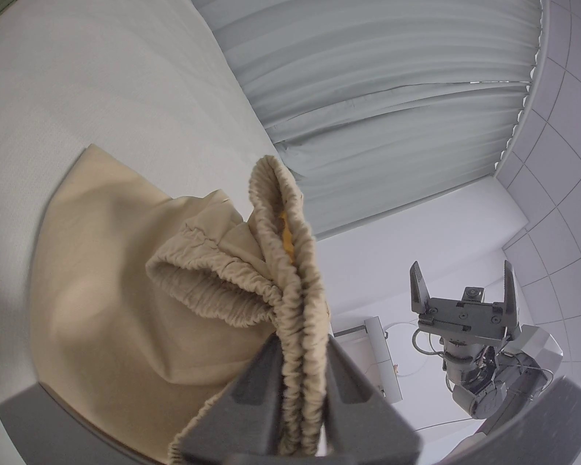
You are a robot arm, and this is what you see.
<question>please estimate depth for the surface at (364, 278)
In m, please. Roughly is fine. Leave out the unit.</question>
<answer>1.9</answer>
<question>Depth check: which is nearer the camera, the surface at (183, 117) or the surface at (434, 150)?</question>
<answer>surface at (183, 117)</answer>
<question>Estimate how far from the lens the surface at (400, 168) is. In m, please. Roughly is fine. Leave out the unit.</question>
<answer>1.5</answer>
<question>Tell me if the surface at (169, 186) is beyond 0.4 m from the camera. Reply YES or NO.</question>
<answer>NO.</answer>
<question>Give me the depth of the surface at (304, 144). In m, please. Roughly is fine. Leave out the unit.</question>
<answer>1.2</answer>
